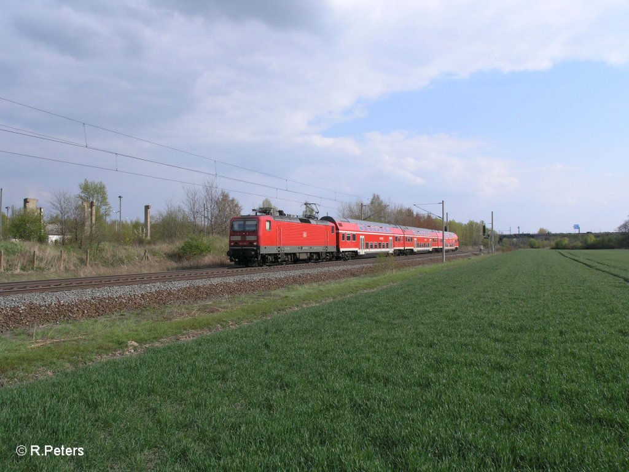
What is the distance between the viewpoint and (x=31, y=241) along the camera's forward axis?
28781 mm

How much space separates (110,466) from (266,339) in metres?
4.60

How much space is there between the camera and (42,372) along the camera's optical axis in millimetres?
6547

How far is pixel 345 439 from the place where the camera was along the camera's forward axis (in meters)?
3.62

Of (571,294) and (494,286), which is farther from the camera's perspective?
(494,286)

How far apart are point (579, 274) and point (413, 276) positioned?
421 inches

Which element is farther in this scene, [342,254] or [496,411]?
[342,254]

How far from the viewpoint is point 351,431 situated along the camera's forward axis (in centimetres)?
377

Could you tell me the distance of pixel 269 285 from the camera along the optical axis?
59.8 ft

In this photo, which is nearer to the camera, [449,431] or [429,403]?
[449,431]

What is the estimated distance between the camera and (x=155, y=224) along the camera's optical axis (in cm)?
5634

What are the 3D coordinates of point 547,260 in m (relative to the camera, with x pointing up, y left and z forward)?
(-3.05, -28.55, 46.88)

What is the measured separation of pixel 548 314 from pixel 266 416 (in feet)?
29.8

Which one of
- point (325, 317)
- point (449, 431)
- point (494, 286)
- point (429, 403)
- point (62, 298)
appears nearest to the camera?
point (449, 431)

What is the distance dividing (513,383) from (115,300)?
1229 cm

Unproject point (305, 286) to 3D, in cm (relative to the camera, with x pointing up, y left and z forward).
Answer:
(-248, 44, 1872)

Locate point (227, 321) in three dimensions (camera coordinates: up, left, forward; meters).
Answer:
(-2.47, 2.51, 11.04)

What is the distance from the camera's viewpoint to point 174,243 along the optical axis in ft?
115

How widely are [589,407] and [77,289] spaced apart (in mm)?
16073

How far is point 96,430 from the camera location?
3908 millimetres

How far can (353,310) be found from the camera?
1149 cm

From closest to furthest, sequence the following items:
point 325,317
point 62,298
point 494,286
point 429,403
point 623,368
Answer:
point 429,403 → point 623,368 → point 325,317 → point 62,298 → point 494,286

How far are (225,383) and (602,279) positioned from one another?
23.3 meters
